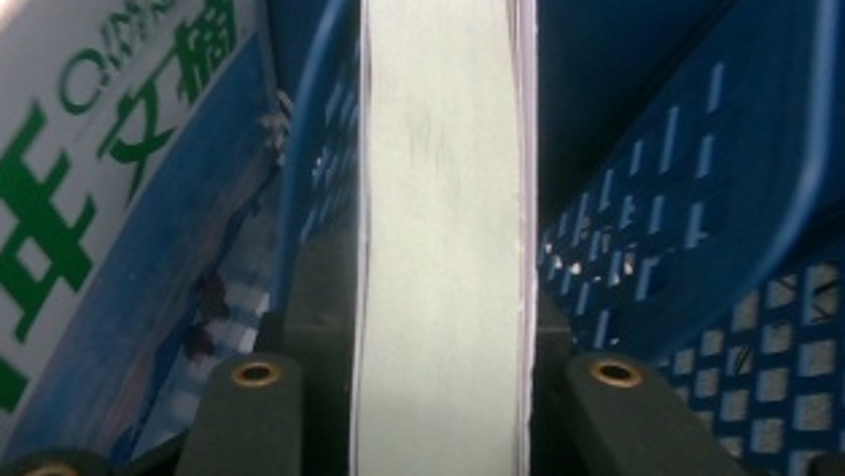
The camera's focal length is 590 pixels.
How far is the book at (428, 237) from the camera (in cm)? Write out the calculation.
True size ~ 2.1 cm
Opposite edges: (362, 237), (534, 239)
Apparent size = sqrt((534 - 362)**2 + (239 - 237)**2) = 172 px
Distance from the camera = focal length * true size / apparent size = 590 * 2.1 / 172 = 7.2 cm
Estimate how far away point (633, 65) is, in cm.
16.8
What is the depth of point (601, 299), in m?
0.154
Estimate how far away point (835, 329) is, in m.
0.181
